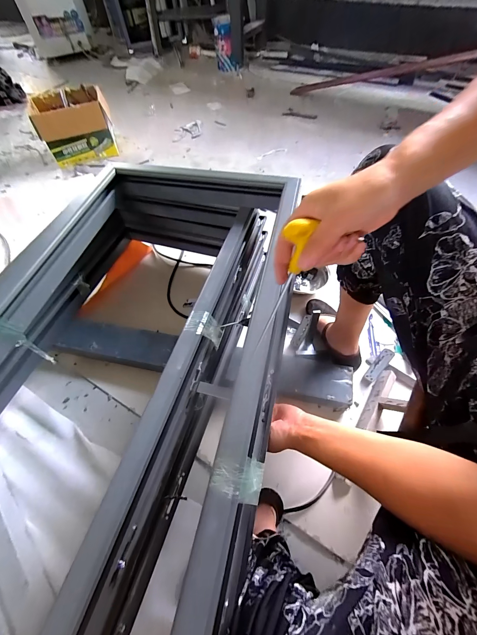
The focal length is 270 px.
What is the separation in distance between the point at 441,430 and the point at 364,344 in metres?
0.51

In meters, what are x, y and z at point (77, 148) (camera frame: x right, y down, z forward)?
(-0.859, -0.896, 1.445)

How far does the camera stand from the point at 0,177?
4.747 feet

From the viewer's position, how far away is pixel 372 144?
1537 millimetres

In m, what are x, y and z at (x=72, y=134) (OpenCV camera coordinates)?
(-0.860, -0.940, 1.404)

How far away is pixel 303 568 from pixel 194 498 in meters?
0.26

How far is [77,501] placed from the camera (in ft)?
1.92

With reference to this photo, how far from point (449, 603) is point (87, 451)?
0.70 meters

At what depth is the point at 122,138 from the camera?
1.66m

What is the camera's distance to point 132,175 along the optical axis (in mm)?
761

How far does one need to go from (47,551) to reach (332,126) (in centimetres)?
220.6

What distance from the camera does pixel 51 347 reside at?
31.31 inches

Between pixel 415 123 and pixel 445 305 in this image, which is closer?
pixel 445 305

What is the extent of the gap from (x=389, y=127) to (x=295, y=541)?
1.99m

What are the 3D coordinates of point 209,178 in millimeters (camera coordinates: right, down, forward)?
(-77, -364, 716)

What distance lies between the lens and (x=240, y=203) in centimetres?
74.1

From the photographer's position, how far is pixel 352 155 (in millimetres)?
1466

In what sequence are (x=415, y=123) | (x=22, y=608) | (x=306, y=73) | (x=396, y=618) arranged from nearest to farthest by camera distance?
(x=396, y=618) < (x=22, y=608) < (x=415, y=123) < (x=306, y=73)

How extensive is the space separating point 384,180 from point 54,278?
65.9cm

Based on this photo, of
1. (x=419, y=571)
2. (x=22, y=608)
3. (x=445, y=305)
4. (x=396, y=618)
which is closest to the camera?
(x=396, y=618)

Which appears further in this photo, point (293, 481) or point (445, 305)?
point (293, 481)

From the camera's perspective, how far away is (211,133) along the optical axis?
5.504 ft

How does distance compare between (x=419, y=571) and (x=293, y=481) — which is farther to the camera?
(x=293, y=481)
